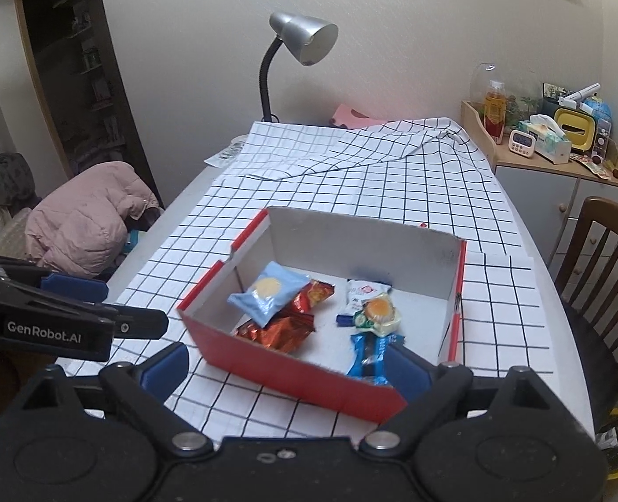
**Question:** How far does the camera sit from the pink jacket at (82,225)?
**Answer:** Somewhere near 91.1 cm.

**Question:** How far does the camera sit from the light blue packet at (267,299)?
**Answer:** Somewhere near 37.2 cm.

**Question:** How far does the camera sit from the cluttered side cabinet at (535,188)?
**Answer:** Somewhere near 74.9 cm.

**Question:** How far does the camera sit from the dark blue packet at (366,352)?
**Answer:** Somewhere near 35.2 cm.

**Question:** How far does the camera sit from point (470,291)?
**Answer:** Somewhere near 45.2 cm.

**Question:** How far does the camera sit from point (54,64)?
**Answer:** Somewhere near 223.6 cm.

